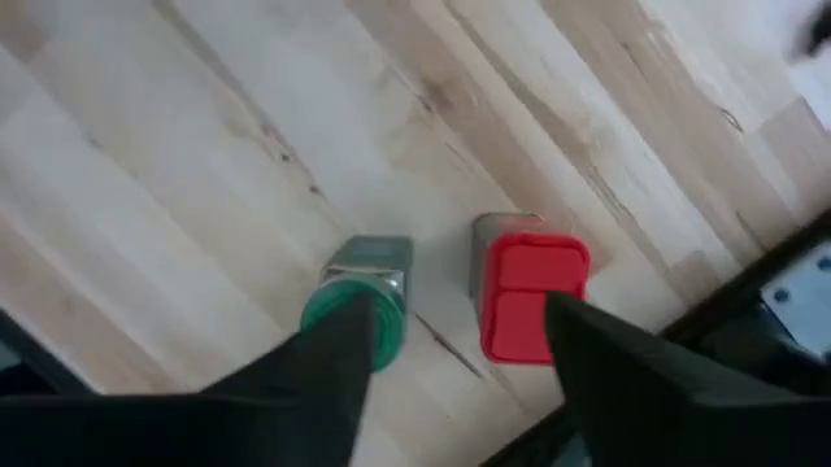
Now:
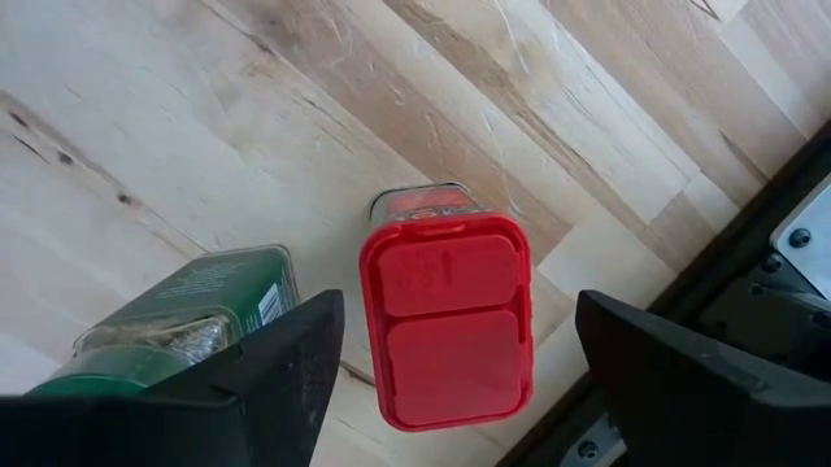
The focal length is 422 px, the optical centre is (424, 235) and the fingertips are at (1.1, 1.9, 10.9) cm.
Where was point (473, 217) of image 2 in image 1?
[562, 237]
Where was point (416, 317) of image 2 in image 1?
[517, 290]
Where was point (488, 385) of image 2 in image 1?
[547, 341]
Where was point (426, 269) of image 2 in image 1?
[530, 262]
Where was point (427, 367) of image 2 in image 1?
[517, 322]
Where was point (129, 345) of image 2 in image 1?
[360, 273]
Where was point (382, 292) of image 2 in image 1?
[500, 272]
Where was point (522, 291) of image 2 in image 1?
[582, 285]
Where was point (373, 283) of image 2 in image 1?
[496, 266]
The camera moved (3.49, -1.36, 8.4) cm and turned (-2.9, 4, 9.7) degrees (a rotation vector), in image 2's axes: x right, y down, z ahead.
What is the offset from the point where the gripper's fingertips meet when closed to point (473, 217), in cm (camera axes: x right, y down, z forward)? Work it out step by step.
In image 1: (562, 237)
Lens distortion: small
With the camera's turn undone = (562, 237) rotated by (2.9, -4, -9.7) degrees = (527, 195)
Parallax in x = 527 - 473 = 54 px
Pixels from centre = 527 - 424 = 103 px
Depth = (focal length · move right - pixels from centre · move ahead) / parallax = (422 · 3.49 - 103 · 8.4) / 54 = (1472.78 - 865.2) / 54 = 607.58 / 54 = 11.3 cm
Right of the camera = (x - centre x) · depth / focal length = (473 - 424) · 11.3 / 422 = 1.3 cm
Down from the camera = (y - centre y) · depth / focal length = (217 - 235) · 11.3 / 422 = -0.5 cm
From the fingertips = (right, down, depth) - fingertips = (1.3, -0.5, 11.3) - (1.1, 1.9, 10.9) = (0.2, -2.4, 0.4) cm
If I closed now, would that point be between the fingertips? no
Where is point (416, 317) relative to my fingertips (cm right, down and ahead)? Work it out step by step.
In image 1: (517, 290)
Lens distortion: small
With the camera's turn undone = (517, 290) rotated by (2.9, -4, -9.7) degrees = (492, 254)
Parallax in x = 492 - 416 = 76 px
Pixels from centre = 492 - 424 = 68 px
Depth = (focal length · move right - pixels from centre · move ahead) / parallax = (422 · 3.49 - 68 · 8.4) / 76 = (1472.78 - 571.2) / 76 = 901.58 / 76 = 11.9 cm
Right of the camera = (x - centre x) · depth / focal length = (416 - 424) · 11.9 / 422 = -0.2 cm
Down from the camera = (y - centre y) · depth / focal length = (317 - 235) · 11.9 / 422 = 2.3 cm
From the fingertips = (right, down, depth) - fingertips = (-0.2, 2.3, 11.9) - (1.1, 1.9, 10.9) = (-1.3, 0.4, 1.0) cm
If I closed now, would that point be between the fingertips? maybe
